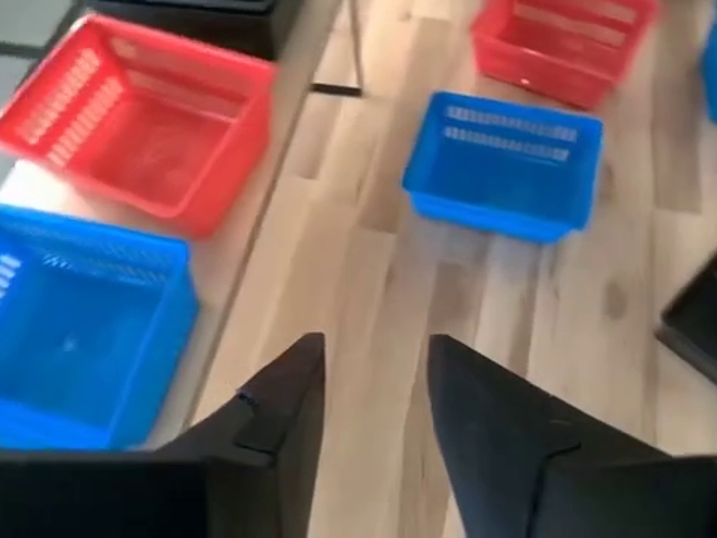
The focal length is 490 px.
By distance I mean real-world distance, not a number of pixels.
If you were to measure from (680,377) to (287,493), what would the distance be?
0.429 m

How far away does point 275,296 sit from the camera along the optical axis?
448 millimetres

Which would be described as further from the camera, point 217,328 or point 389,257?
point 389,257

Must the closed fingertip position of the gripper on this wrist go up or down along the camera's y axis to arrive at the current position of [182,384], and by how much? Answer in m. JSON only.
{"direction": "down", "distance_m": 0.046}

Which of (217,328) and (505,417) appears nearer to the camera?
(505,417)

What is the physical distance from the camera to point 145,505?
3.4 cm

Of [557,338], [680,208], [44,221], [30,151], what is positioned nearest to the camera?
[44,221]

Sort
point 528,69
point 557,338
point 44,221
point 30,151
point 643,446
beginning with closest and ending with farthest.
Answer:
point 643,446
point 44,221
point 30,151
point 557,338
point 528,69

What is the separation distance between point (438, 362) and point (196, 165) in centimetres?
28.3

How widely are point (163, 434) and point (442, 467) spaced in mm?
221

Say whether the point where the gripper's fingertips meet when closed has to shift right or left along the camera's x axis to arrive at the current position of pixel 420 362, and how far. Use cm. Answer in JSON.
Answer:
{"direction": "right", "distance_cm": 4.6}

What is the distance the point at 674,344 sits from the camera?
391 millimetres

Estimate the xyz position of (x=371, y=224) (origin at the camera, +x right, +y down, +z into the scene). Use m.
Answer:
(0.012, -0.043, 0.471)

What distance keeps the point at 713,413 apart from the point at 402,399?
24.0 centimetres

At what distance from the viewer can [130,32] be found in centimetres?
30.9

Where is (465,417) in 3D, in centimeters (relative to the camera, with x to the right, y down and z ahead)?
(1.8, 2.6, 8.4)

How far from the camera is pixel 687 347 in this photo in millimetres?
379

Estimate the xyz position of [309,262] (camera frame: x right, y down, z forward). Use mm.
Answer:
(-47, -6, 460)

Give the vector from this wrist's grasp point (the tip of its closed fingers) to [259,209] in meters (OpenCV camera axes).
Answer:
(-0.071, -0.059, 0.206)

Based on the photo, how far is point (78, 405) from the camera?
27.5cm

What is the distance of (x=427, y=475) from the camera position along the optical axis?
0.378 meters

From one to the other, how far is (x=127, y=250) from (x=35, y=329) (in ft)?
0.308

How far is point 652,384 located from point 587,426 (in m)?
0.391

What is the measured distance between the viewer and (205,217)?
283 mm

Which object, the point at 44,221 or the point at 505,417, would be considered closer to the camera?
the point at 505,417

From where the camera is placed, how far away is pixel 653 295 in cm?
42.2

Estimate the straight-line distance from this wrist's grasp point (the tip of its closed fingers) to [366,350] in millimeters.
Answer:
316
